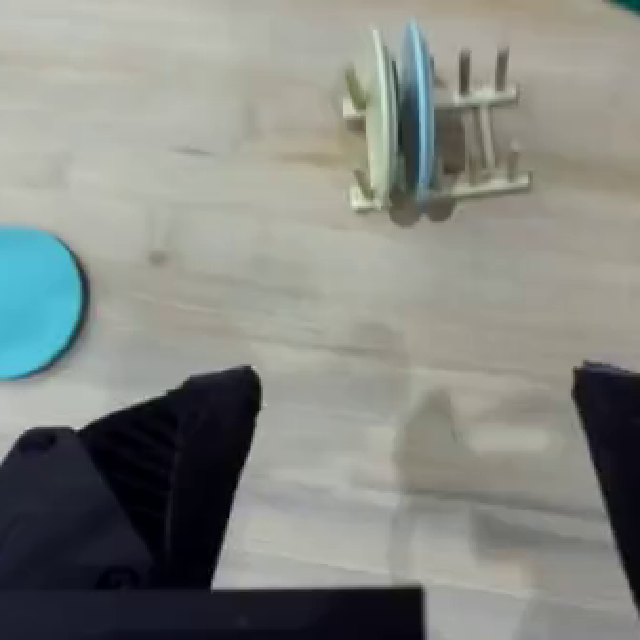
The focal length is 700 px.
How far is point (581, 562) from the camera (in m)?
0.470
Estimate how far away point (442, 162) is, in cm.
50.4
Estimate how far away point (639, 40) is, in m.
0.515
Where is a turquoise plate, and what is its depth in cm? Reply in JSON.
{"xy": [10, 301], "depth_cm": 51.2}
